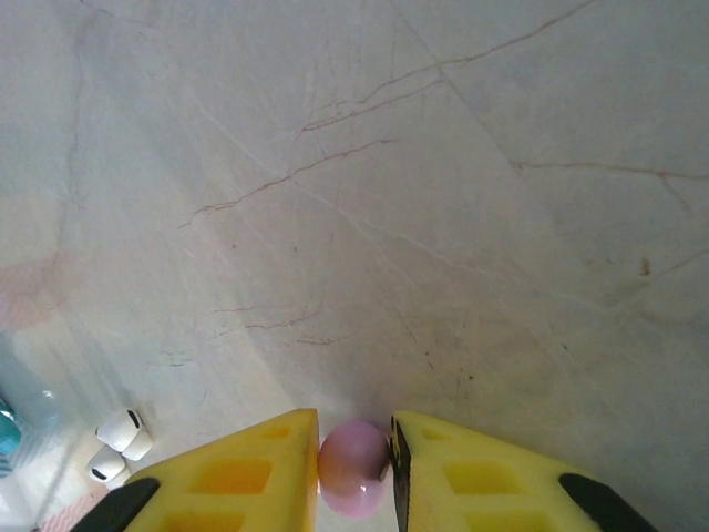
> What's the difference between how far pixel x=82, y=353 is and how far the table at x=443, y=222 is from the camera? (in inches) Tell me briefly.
The additional distance from the camera to pixel x=82, y=353, beyond the table at x=443, y=222, is 5.4 in.
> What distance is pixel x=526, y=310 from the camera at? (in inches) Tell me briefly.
From the viewpoint of this photo, pixel x=526, y=310 is 2.6 in away.
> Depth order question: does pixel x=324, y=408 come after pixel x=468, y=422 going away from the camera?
yes
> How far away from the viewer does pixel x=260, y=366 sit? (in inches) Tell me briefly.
The camera sees pixel x=260, y=366 at a depth of 4.6 in.
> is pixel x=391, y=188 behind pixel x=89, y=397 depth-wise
no
